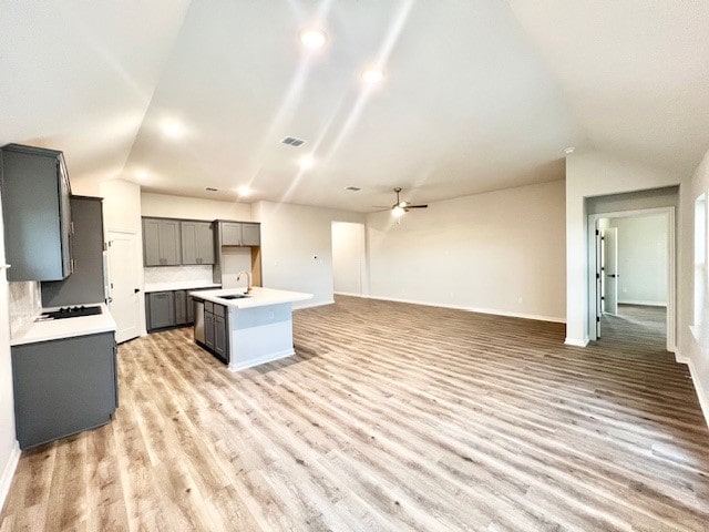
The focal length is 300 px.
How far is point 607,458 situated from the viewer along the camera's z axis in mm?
2098

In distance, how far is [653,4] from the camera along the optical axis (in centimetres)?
149

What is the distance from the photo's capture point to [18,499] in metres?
1.83

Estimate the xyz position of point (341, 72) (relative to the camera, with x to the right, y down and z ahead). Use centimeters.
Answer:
(-10, -153, 240)

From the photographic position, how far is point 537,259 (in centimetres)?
641

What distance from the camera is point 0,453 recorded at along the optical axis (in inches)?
75.2

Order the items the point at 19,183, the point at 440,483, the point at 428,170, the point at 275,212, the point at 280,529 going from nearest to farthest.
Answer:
1. the point at 280,529
2. the point at 440,483
3. the point at 19,183
4. the point at 428,170
5. the point at 275,212

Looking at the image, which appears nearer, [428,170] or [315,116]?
[315,116]

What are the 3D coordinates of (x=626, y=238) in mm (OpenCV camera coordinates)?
(7136, -712, 7980)

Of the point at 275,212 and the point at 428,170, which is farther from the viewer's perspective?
the point at 275,212

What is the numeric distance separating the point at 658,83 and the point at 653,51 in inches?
17.4

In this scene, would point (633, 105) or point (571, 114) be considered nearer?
point (633, 105)

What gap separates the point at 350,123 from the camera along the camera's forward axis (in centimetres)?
335

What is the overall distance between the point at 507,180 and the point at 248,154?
479 cm

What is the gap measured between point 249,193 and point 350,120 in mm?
4048

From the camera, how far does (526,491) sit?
1.81 meters

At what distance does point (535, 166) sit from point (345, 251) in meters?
7.10

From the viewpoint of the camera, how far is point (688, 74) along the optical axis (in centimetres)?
189

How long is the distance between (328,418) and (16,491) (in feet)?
6.70

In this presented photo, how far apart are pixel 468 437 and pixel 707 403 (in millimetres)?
2122

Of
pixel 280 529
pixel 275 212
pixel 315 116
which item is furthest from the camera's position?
pixel 275 212

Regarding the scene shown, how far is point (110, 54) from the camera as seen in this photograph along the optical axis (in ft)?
6.08

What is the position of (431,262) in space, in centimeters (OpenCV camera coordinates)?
(211, -11, 832)
